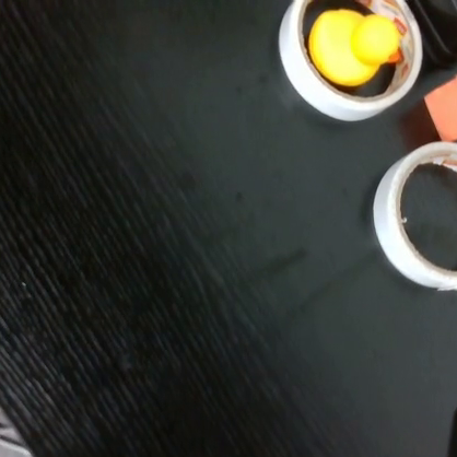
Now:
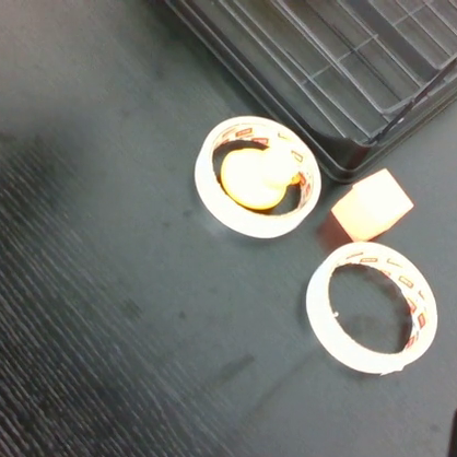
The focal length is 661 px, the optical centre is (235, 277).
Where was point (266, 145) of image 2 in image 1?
[367, 8]
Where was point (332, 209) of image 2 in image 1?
[426, 97]
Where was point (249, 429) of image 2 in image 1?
[290, 325]
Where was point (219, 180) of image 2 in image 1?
[306, 44]
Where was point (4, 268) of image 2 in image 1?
[58, 113]
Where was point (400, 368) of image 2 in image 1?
out of view
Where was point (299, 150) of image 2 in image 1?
[404, 20]
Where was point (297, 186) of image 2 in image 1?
[393, 65]
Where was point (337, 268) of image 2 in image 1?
[416, 167]
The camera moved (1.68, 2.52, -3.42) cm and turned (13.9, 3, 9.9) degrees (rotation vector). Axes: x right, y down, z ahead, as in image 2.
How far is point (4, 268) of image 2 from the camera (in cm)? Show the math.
Match in image 1: (58, 113)
Lens distortion: small
Corrected for the turn = (58, 113) rotated by (-13.9, -3, -9.9) degrees = (13, 310)
Disparity in y = 310 - 268 = 42 px
Pixels from centre = 310 - 277 = 33 px
Depth = (focal length * move down - pixels from centre * move ahead) / disparity = (661 * 2.52 - 33 * (-3.42)) / 42 = (1665.72 - (-112.86)) / 42 = 1778.58 / 42 = 42.3 cm
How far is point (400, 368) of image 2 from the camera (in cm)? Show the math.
Match in image 1: out of view, so can't triangulate
Depth ≈ 46.8 cm
